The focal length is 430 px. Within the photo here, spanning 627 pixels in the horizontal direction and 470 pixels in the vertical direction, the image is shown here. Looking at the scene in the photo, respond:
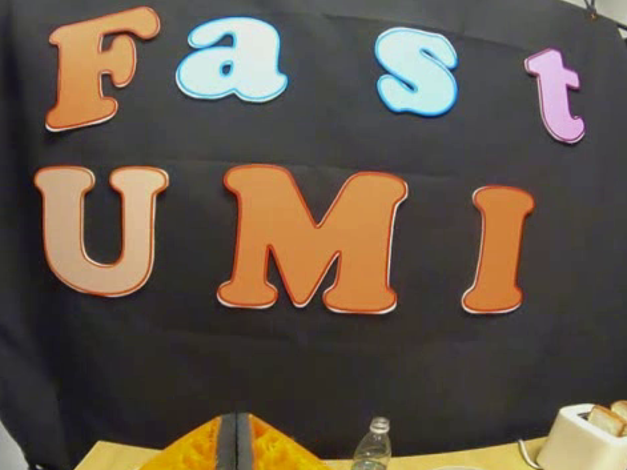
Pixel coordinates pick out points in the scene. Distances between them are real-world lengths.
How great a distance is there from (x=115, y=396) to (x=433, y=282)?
29.54 inches

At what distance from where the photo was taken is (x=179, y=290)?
2.656 ft

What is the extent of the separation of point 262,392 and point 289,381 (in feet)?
0.203

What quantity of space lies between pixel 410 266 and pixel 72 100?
824mm

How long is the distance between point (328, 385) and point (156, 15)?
3.245ft

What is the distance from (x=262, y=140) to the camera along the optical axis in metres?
0.812

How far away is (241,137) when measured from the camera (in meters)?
0.809

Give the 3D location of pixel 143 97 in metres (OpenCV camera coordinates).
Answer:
(-0.342, -0.329, 0.790)

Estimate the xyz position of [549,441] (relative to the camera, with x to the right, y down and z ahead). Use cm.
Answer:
(53.7, 48.4, 71.5)

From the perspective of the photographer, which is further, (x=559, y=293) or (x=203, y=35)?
(x=559, y=293)

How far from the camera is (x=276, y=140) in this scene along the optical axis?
81.5cm

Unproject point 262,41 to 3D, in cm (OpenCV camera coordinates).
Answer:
(-8.9, -46.4, 81.2)

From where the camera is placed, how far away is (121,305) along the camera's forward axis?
0.806m

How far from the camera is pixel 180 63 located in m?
0.796

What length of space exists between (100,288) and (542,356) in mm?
1033

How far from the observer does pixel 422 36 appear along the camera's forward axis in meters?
0.852

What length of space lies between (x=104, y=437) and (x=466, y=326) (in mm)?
910

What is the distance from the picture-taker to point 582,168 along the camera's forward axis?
0.893 metres

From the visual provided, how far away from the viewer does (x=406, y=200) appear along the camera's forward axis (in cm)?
84.5

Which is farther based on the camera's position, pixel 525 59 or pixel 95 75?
pixel 525 59
